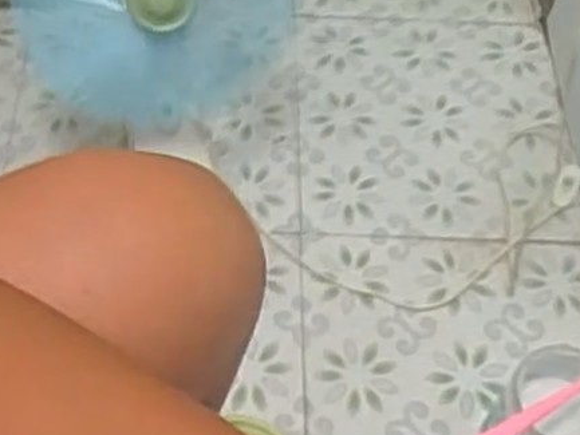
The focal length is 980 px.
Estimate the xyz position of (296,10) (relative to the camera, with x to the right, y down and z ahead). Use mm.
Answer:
(8, -247, 1157)

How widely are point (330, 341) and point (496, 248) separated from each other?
201 millimetres

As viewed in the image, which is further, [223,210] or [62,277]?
[223,210]

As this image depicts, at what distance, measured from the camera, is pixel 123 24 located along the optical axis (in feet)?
3.492

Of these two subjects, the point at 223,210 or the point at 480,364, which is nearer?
the point at 223,210

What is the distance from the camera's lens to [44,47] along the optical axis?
112.1 centimetres

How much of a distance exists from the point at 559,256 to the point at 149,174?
66.0 centimetres

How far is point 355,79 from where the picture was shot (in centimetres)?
108.9

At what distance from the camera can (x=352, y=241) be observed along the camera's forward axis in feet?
3.202

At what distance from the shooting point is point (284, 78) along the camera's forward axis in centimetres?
108.0

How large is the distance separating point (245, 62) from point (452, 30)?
24.5 cm

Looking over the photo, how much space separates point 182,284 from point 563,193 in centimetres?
70.6

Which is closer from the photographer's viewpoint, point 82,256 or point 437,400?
point 82,256

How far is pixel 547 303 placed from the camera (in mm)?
951

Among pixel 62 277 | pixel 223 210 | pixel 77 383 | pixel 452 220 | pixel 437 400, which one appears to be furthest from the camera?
pixel 452 220

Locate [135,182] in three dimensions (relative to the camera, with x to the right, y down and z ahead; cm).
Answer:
(-6.4, -1.5, 40.5)

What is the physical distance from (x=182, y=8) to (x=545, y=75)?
0.473 meters

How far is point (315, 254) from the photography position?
0.963m

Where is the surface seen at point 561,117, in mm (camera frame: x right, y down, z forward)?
(292, -109, 1063)

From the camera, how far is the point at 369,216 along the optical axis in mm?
996

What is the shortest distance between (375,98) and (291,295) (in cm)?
25.7

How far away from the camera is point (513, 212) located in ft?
3.311

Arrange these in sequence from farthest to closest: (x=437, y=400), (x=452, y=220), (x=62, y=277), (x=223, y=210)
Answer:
1. (x=452, y=220)
2. (x=437, y=400)
3. (x=223, y=210)
4. (x=62, y=277)
